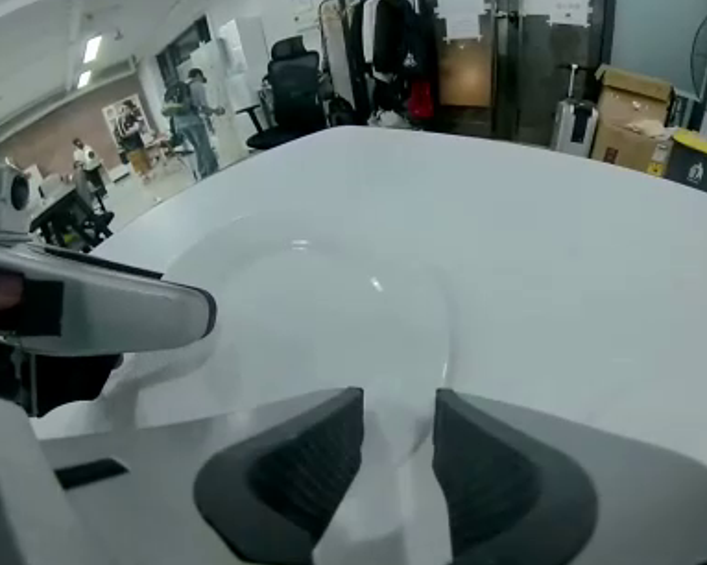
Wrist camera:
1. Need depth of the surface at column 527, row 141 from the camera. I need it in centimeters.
212.4
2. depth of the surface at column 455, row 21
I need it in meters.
1.782
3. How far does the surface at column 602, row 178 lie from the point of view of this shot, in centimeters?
22.0
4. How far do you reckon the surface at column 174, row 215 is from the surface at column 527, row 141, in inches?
112.8
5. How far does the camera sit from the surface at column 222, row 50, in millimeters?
2826
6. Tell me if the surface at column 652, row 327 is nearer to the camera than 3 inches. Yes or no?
No
